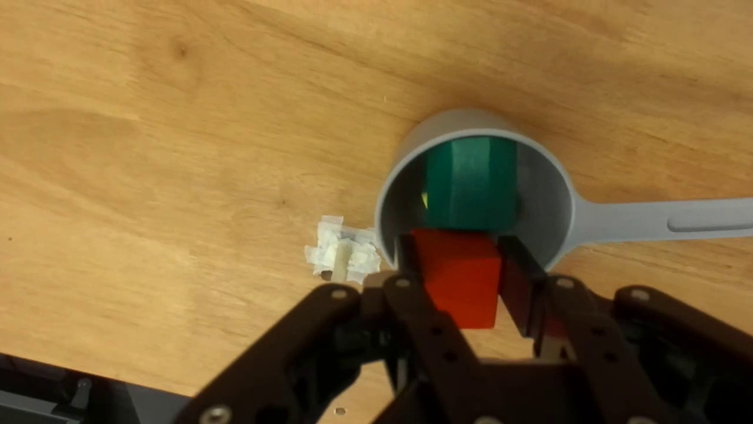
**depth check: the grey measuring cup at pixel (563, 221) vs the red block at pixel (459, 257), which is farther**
The grey measuring cup is deeper.

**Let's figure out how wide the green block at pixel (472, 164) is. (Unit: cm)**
About 3.6 cm.

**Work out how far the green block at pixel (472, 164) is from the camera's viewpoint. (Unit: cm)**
Its depth is about 16.6 cm.

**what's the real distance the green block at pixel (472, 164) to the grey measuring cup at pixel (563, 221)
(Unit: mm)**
Straight line: 49 mm.

